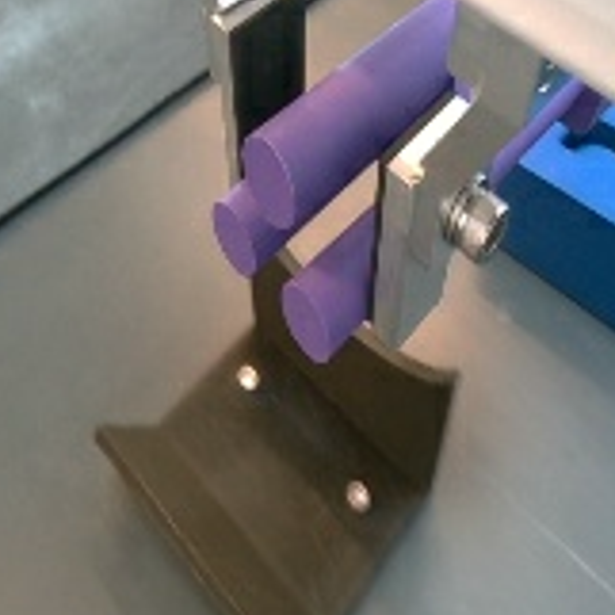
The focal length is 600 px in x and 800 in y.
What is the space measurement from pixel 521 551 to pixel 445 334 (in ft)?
0.332

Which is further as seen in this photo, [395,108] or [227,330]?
[227,330]

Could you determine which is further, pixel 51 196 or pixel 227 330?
pixel 51 196

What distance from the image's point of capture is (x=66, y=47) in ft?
1.348

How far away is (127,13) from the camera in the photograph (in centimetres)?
43.4

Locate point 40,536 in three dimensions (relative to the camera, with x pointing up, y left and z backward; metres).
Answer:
(-0.083, 0.129, -0.281)

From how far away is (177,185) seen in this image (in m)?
0.405

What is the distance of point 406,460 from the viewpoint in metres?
0.280

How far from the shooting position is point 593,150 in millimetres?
339

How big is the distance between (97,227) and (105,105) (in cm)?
7.6

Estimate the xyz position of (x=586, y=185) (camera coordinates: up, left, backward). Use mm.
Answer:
(49, -150, -324)

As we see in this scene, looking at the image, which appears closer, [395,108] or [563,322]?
[395,108]

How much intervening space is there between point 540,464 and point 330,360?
0.113 metres

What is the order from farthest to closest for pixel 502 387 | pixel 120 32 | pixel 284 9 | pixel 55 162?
pixel 120 32 > pixel 55 162 > pixel 502 387 > pixel 284 9

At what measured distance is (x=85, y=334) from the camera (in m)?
0.343

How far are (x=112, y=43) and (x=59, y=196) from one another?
0.303ft

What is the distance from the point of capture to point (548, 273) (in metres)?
0.354

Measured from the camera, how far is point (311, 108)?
0.450 feet

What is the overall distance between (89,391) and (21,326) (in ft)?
0.197

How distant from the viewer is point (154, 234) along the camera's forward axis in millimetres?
382

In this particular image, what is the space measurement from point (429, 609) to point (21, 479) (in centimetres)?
20.7

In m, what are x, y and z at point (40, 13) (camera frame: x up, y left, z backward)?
(0.148, 0.179, -0.404)

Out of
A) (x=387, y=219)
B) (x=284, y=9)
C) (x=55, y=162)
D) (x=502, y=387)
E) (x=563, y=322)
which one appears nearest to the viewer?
(x=387, y=219)
